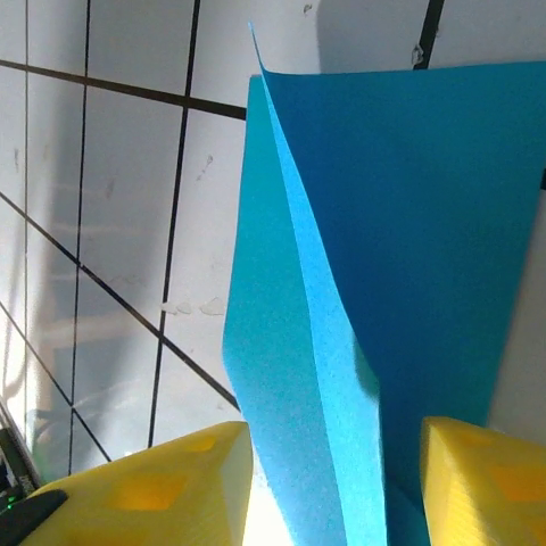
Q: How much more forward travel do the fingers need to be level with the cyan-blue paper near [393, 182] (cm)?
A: Roughly 4.0 cm.
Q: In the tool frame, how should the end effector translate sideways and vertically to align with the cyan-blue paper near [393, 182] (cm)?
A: It's 1.5 cm to the right and 4.4 cm up.
